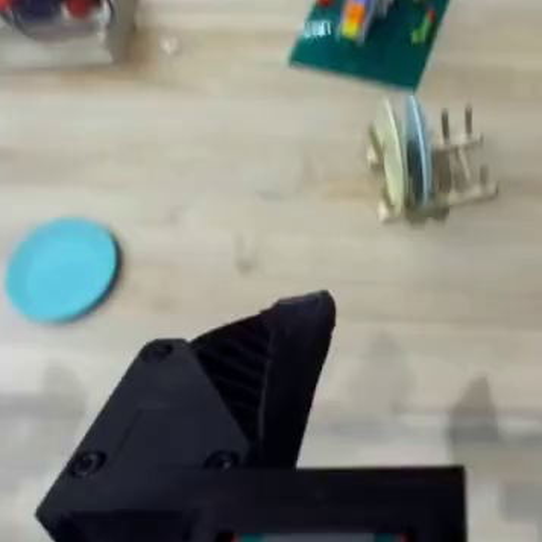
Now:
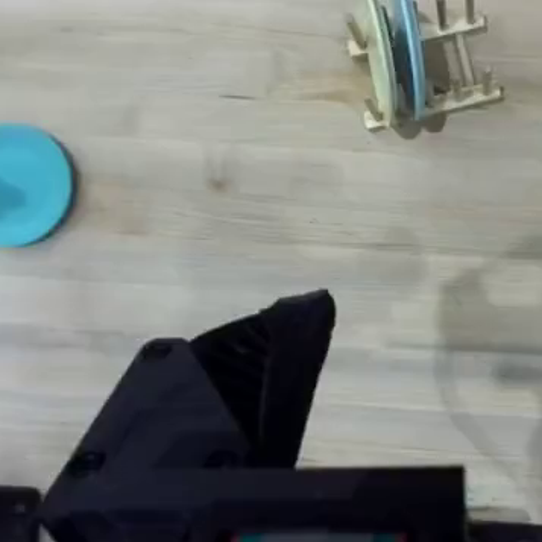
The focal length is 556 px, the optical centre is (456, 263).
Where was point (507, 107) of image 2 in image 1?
[502, 203]
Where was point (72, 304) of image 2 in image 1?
[95, 376]
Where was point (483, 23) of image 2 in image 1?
[479, 138]
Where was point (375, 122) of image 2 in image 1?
[387, 212]
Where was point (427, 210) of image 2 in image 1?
[432, 287]
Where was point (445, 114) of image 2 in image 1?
[448, 208]
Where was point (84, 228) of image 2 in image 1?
[119, 306]
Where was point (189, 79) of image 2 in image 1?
[230, 182]
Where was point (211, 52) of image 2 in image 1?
[252, 161]
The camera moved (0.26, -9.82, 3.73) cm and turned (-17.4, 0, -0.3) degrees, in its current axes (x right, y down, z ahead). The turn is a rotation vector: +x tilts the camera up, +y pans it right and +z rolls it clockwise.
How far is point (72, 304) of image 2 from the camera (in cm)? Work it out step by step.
In image 1: (95, 376)
Lens distortion: small
With the camera's turn undone = (95, 376) rotated by (17.4, 0, 0.3) degrees = (100, 204)
Shift in y = 204 - 304 = -100 px
Pixels from centre = 204 - 263 = -59 px
Depth = (focal length × move down - pixels from centre × move ahead) / shift = (556 × (-9.82) - (-59) × 3.73) / (-100) = (-5459.92 - (-220.07)) / (-100) = -5239.85 / (-100) = 52.4 cm
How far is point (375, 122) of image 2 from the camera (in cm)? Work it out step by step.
In image 1: (387, 212)
Lens distortion: small
With the camera's turn undone = (387, 212) rotated by (17.4, 0, 0.3) degrees = (382, 31)
Shift in y = 31 - 122 = -91 px
Pixels from centre = 31 - 263 = -232 px
Depth = (focal length × move down - pixels from centre × move ahead) / shift = (556 × (-9.82) - (-232) × 3.73) / (-91) = (-5459.92 - (-865.36)) / (-91) = -4594.56 / (-91) = 50.5 cm
